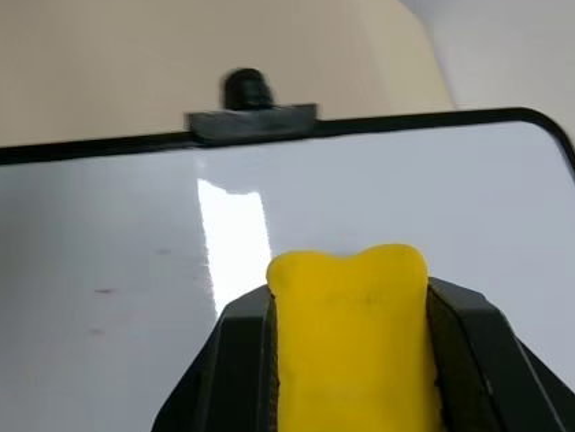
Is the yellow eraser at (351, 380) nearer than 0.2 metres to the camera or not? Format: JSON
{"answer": true}
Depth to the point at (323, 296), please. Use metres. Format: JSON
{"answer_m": 0.10}
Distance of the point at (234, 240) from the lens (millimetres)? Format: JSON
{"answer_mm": 114}
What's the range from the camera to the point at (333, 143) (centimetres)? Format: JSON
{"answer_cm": 13}
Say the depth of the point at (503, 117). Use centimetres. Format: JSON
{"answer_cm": 14}
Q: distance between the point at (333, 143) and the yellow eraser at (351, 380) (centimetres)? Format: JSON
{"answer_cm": 6}
